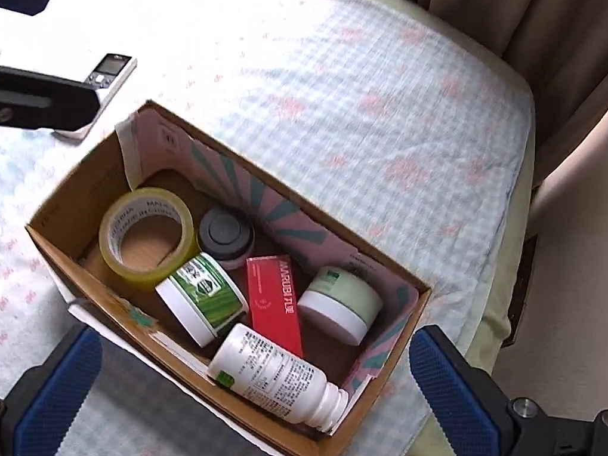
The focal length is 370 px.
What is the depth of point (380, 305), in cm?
30.3
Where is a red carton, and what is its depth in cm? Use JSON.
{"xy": [274, 305], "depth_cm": 31.7}
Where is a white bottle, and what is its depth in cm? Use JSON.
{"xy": [250, 364], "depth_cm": 24.9}
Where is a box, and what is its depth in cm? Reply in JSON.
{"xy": [154, 149], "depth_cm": 37.5}
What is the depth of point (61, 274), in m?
0.276
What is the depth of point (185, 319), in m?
0.286
